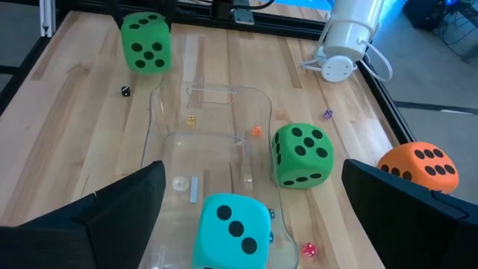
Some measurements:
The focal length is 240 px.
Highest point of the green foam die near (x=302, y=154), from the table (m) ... 0.079
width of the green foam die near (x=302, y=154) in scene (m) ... 0.088
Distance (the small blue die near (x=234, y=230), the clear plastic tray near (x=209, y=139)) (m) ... 0.194
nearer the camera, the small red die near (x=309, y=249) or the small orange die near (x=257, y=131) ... small red die
